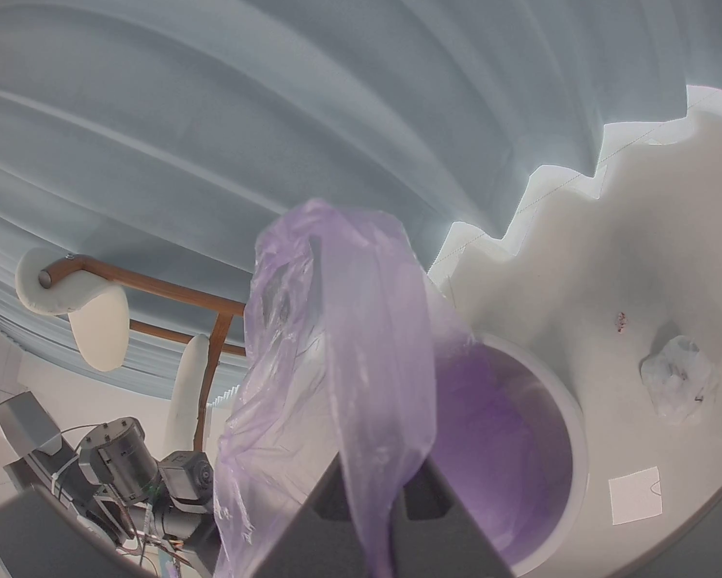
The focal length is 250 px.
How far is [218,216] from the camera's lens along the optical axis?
0.428m

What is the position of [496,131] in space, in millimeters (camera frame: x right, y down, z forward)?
(214, -259, 332)

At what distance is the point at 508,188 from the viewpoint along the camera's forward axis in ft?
1.262

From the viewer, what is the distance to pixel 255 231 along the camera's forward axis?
468 millimetres

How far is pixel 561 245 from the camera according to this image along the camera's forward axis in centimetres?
35.6

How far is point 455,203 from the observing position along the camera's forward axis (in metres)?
0.401

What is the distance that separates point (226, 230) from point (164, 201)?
4.97 inches

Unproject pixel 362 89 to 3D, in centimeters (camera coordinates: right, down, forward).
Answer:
(-0.3, -22.4, 23.9)

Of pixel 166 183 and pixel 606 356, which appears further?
pixel 166 183

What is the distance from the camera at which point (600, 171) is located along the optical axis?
0.309 m

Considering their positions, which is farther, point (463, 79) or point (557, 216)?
point (557, 216)

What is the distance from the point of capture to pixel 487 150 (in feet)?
1.104

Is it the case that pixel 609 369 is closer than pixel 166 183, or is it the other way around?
pixel 609 369

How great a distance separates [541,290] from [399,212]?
0.295 m

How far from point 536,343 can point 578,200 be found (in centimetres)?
27.7

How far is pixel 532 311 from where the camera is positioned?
0.370 metres

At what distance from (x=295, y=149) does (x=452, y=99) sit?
23.6 cm

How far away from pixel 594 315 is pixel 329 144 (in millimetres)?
490

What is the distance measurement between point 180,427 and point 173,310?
0.331 meters

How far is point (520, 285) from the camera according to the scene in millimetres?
403

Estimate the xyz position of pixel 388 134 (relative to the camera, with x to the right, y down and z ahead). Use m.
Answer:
(0.032, -0.201, 0.295)
